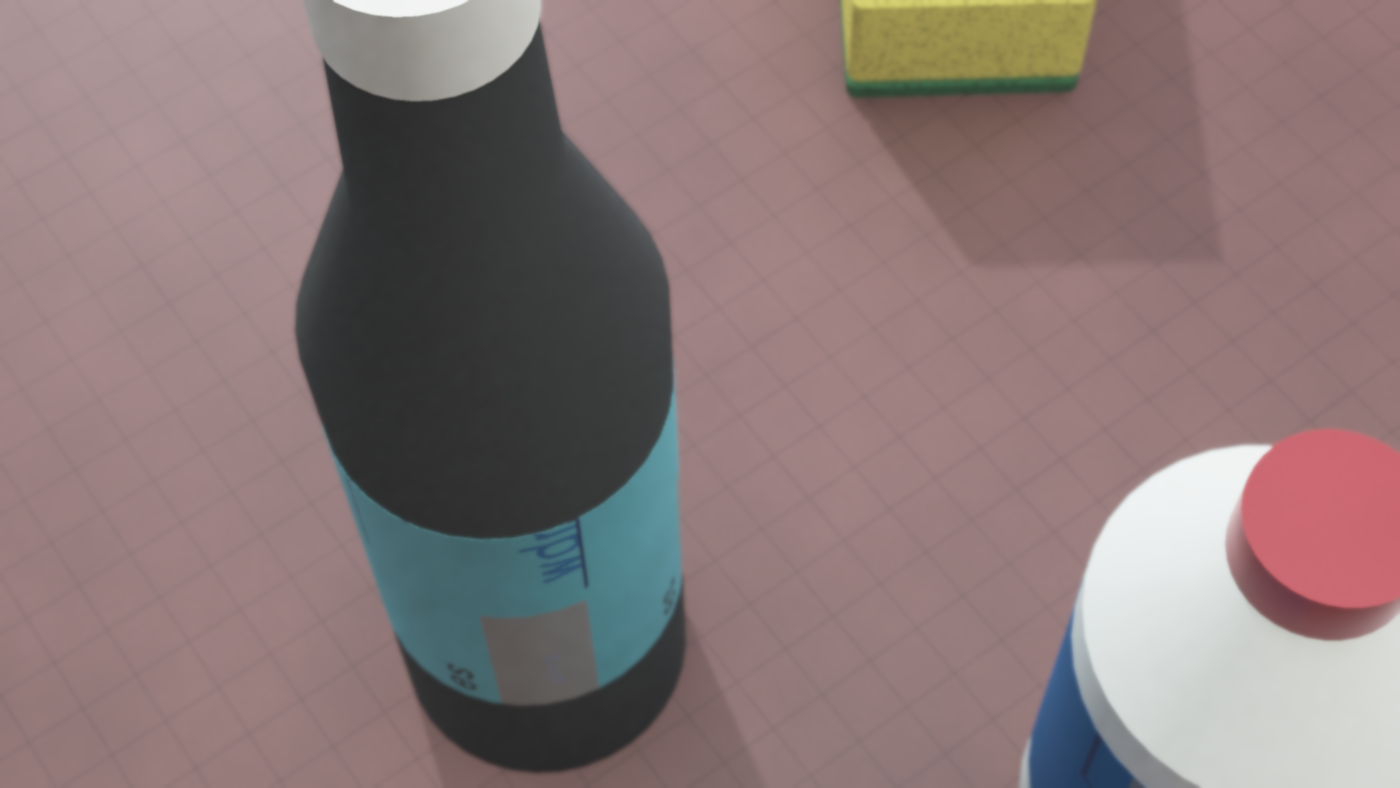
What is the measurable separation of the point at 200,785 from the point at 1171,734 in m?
0.208

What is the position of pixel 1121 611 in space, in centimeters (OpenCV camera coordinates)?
(7.0, 3.6, 36.9)

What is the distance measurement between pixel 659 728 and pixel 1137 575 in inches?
5.23

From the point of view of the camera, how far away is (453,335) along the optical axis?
322mm

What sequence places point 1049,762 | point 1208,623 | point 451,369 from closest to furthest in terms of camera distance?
point 451,369
point 1208,623
point 1049,762

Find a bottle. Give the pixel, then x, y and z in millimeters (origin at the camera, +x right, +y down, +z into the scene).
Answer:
(495, 385), at (-30, -1, 329)

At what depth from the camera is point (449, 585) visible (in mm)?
380

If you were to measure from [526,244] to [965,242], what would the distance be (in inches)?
8.87

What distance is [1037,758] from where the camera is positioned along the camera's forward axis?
16.99 inches

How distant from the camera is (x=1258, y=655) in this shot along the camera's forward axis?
0.350 metres

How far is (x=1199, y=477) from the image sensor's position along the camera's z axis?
378mm

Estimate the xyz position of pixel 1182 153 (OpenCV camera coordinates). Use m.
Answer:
(0.116, -0.058, 0.534)

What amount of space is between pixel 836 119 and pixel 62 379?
0.192 m

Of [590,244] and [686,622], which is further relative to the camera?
[686,622]

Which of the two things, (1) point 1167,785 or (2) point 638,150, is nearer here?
(1) point 1167,785

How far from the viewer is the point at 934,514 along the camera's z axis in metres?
0.489

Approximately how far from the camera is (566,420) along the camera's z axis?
338mm

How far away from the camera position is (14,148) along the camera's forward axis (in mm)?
539
